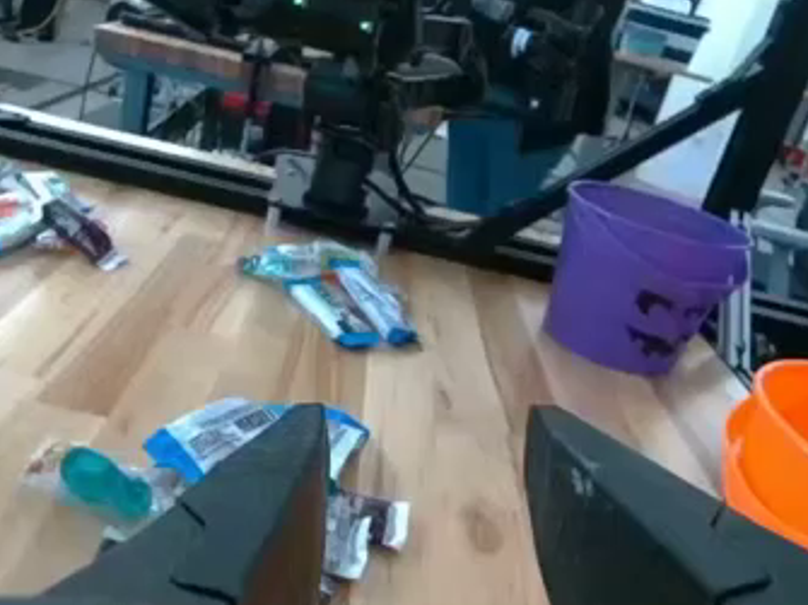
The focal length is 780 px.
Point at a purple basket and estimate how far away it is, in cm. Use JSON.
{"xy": [652, 263], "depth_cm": 57.7}
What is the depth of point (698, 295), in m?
0.59
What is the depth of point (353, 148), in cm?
72.6
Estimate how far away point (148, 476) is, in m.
0.36
